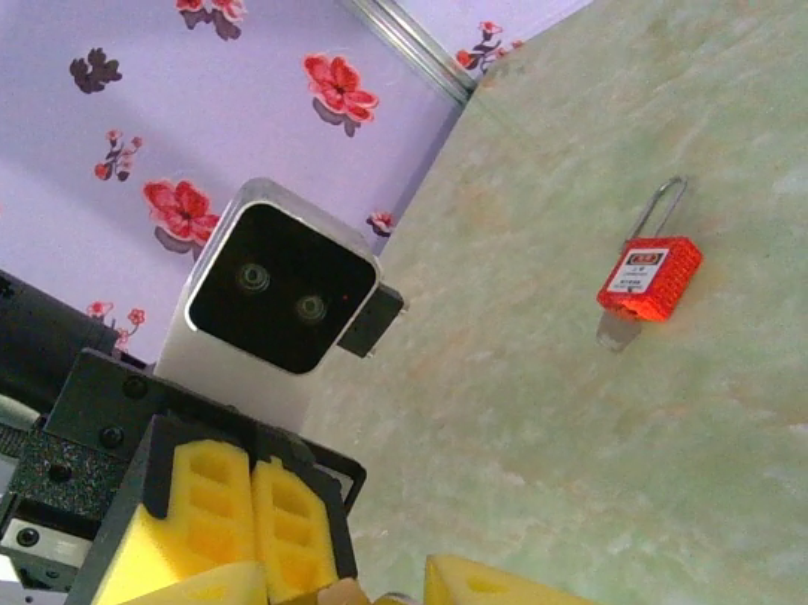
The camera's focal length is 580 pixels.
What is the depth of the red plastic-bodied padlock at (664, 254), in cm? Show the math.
Physical size ≈ 4.4 cm
Endpoints: (630, 235), (694, 271)
Apparent size = √((694 − 630)² + (271 − 235)²) = 73 px
Distance from the camera = focal length × physical size ÷ apparent size = 580 × 4.4 ÷ 73 = 35.0 cm
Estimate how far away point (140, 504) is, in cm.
11.3
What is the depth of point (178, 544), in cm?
11.0
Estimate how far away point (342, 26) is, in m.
0.782
